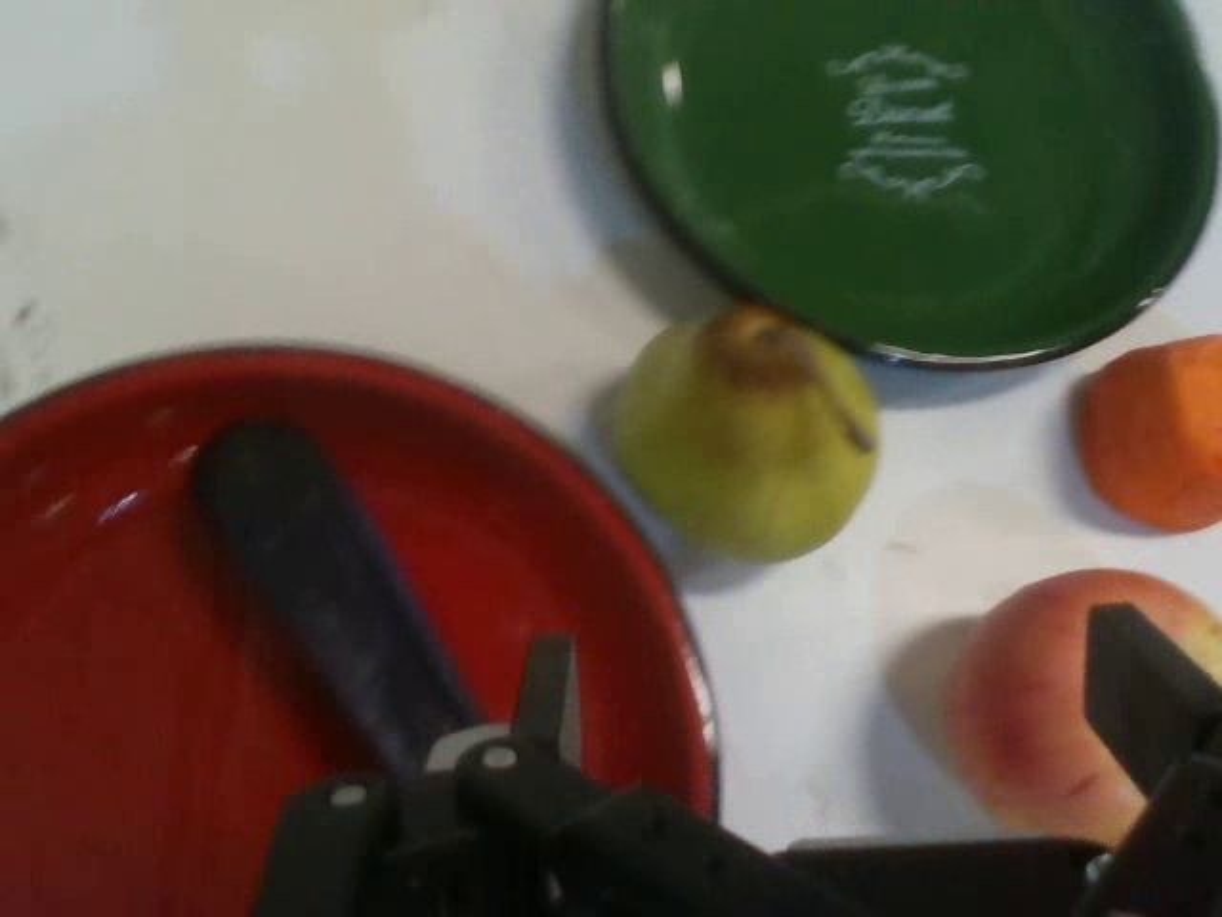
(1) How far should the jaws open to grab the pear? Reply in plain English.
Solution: About 76 mm, judging by the image.
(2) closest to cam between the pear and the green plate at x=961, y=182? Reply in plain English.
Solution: Closer: the pear
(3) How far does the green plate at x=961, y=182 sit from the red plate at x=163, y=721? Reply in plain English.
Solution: Just about 322 mm.
